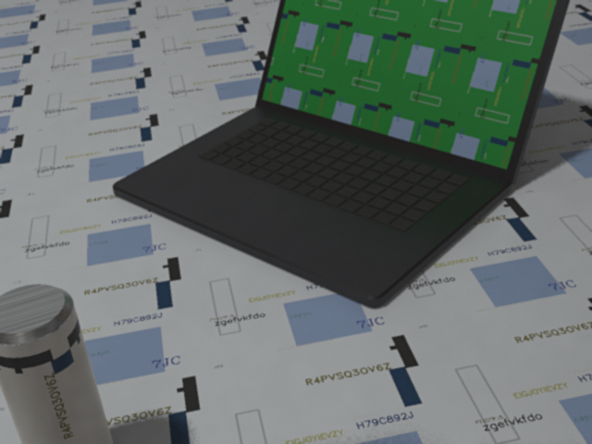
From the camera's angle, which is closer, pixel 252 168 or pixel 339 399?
pixel 339 399

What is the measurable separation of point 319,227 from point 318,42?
27.3cm

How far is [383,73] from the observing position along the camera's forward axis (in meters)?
0.87

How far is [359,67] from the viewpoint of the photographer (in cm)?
88.7

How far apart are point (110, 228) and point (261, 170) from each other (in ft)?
0.53

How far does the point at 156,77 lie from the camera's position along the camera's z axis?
1.11 metres

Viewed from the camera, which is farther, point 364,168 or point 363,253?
point 364,168

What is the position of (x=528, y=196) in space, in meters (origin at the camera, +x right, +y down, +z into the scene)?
(0.221, -0.024, 0.781)

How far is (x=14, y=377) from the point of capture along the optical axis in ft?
1.52

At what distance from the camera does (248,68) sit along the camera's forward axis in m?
1.11

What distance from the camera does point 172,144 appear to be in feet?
3.06

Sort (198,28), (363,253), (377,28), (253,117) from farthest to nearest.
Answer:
(198,28)
(253,117)
(377,28)
(363,253)

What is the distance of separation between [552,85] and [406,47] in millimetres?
238

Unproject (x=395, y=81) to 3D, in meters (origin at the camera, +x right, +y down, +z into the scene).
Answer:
(0.104, -0.147, 0.860)

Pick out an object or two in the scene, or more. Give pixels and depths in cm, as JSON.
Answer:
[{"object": "laptop", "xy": [366, 138], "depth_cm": 88.2}]

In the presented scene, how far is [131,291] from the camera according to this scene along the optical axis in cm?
70.1

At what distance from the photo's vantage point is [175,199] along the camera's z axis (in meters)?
0.80

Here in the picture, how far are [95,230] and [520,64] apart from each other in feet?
1.43
